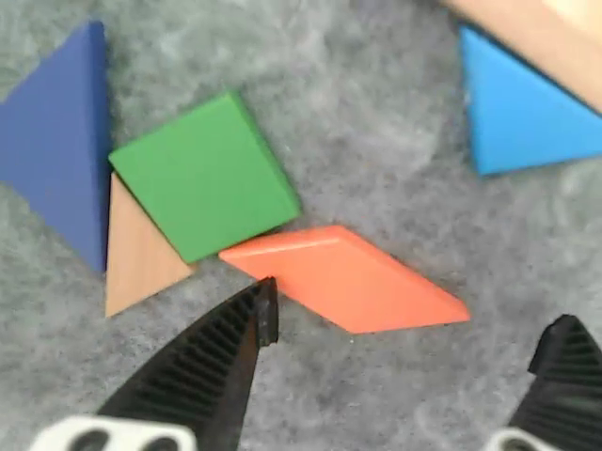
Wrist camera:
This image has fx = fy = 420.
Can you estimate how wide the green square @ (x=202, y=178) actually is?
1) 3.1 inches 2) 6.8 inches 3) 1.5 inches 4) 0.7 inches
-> 3
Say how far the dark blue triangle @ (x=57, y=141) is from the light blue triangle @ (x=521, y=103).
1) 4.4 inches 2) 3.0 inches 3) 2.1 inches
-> 1
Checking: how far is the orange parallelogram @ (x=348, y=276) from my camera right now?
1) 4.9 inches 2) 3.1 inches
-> 1
